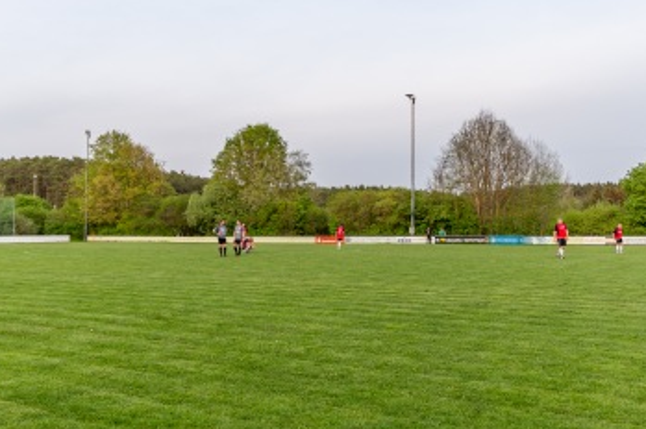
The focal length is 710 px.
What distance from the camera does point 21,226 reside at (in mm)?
64279

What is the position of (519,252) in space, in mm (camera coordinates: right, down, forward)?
(11430, 2204, 41423)

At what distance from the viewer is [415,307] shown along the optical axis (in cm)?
1387

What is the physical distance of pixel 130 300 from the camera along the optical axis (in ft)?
49.8

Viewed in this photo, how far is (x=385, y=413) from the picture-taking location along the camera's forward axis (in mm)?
6409

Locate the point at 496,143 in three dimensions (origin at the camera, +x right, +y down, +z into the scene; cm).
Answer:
(1614, -661, 6573)

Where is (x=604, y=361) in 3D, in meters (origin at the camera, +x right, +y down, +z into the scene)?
(3.39, 1.77, 8.60)

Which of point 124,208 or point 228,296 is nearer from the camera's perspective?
point 228,296

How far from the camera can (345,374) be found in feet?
26.0

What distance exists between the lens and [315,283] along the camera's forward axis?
62.7 feet

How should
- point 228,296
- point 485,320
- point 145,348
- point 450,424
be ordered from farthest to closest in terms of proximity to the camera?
1. point 228,296
2. point 485,320
3. point 145,348
4. point 450,424

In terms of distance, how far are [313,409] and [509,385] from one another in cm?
219

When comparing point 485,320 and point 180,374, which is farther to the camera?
point 485,320

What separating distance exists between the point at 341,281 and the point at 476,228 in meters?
45.3

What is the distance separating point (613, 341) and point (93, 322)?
813 centimetres

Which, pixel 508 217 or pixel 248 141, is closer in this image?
pixel 508 217

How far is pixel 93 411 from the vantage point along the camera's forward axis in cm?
651

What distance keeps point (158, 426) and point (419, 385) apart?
275 cm

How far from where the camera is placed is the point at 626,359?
8.71 metres

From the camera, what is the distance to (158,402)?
681 cm

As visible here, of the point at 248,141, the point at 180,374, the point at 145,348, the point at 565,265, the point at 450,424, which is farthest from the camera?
the point at 248,141

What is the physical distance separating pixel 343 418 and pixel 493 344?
4.13 meters

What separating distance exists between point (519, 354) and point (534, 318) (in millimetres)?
3454
